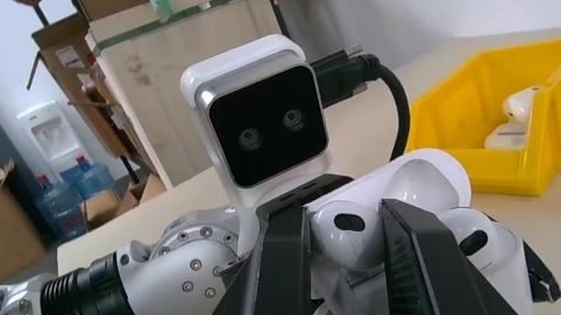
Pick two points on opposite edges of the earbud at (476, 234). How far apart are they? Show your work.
True size: about 1.4 cm
Opposite edges: (457, 208), (495, 260)
Apparent size = sqrt((495 - 457)^2 + (260 - 208)^2) = 64 px
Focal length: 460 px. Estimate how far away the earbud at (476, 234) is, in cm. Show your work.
Depth = focal length * true size / apparent size = 460 * 1.4 / 64 = 10.1 cm
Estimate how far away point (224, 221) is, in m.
0.245
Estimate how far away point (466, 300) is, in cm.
6.5
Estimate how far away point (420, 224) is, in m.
0.081
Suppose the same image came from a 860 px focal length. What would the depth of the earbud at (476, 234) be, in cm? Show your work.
Depth = focal length * true size / apparent size = 860 * 1.4 / 64 = 18.8 cm
